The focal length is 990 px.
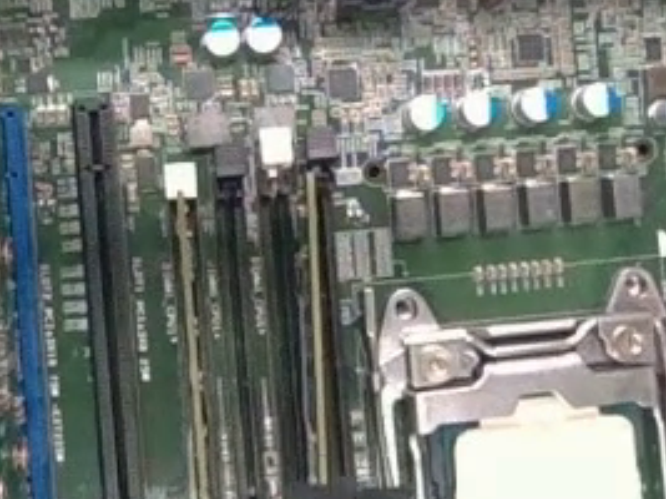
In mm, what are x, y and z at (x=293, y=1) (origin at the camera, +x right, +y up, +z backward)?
(-9, 58, -227)

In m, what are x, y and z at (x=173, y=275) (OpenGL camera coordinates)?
(-0.037, -0.006, -0.227)

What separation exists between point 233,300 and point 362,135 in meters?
0.049

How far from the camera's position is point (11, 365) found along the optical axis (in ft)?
0.655

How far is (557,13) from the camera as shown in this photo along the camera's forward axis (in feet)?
0.774

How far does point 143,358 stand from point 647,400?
11.7cm

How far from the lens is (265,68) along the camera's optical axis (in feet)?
0.744

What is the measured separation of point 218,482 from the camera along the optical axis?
23.0 cm

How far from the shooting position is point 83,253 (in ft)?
0.726

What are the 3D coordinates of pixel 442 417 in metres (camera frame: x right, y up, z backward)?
(0.025, -0.038, -0.230)

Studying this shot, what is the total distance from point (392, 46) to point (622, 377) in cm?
9.4

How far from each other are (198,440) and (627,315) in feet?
0.342

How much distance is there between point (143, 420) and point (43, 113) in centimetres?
7.4

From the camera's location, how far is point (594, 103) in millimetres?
230

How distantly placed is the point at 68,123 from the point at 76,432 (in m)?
0.070

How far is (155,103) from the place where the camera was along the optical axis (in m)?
0.225

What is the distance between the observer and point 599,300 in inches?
9.49

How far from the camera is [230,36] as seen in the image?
219 mm
